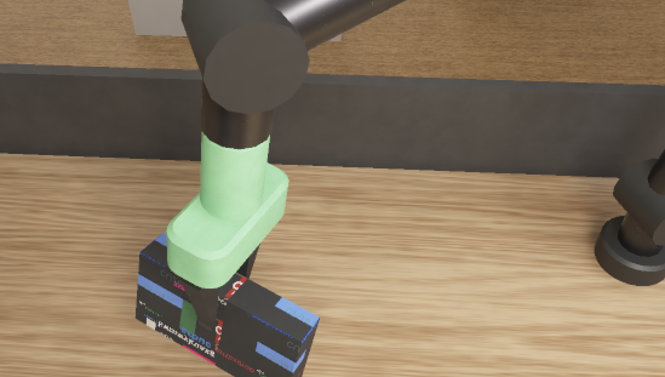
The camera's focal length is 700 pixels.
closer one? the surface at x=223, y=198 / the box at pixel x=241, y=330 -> The surface at x=223, y=198.
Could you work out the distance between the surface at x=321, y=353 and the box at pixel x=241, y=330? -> 152 millimeters.
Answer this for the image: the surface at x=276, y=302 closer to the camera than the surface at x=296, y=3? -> Nope.
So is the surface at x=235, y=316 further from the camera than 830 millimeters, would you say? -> Nope.
